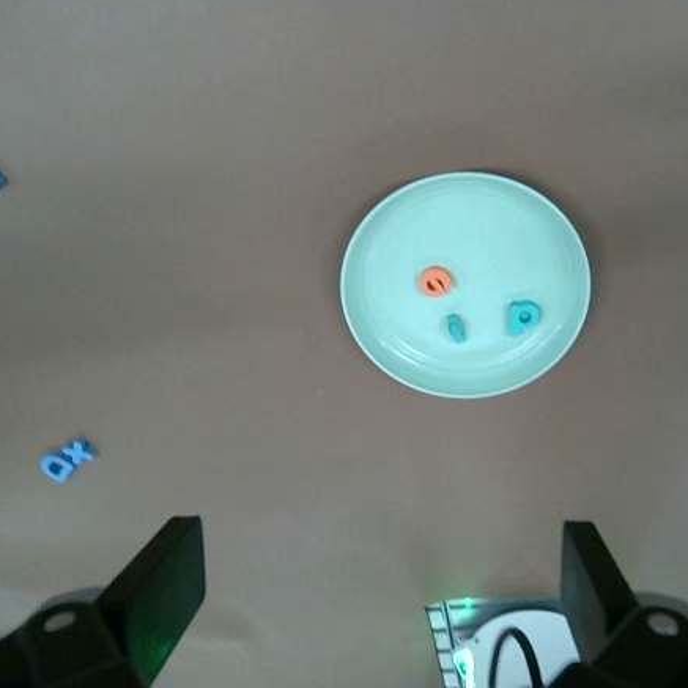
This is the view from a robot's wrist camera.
* **the blue plate at (473, 340) width across:** 19.8cm.
* **the blue plate at (473, 340) distance from lens:** 52.9cm.
